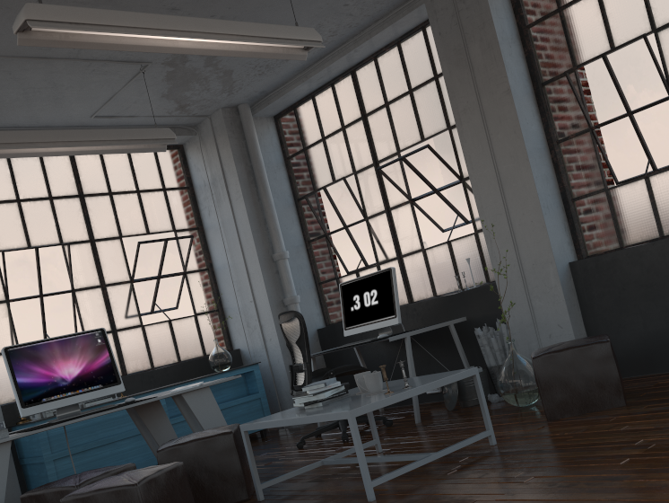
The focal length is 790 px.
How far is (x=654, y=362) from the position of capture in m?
5.49

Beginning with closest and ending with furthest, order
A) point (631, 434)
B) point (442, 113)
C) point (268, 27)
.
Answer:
point (631, 434) < point (268, 27) < point (442, 113)

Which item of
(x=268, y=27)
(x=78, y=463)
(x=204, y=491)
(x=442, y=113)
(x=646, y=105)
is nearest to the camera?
(x=204, y=491)

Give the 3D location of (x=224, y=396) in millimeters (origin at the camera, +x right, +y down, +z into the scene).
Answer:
(-1063, 1400, 7612)

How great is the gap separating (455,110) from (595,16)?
120cm

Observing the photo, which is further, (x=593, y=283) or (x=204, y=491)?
(x=593, y=283)

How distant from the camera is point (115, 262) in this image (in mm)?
7841

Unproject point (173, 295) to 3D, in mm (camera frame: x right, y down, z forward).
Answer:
(-1699, 471, 8387)

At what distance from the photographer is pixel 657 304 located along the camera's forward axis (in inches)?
214

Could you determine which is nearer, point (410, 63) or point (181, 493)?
point (181, 493)

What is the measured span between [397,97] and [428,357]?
2.33 meters

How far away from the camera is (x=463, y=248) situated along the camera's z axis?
6.83 meters

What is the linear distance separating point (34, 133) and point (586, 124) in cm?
394

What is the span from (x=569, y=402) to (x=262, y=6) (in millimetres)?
3548

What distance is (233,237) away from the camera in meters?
8.17

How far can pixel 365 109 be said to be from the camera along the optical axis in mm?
7501

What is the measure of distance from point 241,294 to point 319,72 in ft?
7.72

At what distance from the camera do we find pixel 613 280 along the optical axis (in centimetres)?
565

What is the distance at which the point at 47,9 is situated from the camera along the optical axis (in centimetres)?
391

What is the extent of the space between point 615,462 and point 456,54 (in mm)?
3800

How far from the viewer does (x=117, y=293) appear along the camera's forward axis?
25.5 feet

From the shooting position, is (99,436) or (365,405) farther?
(99,436)

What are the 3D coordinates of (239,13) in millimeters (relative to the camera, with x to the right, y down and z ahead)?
(-694, -1739, 5976)
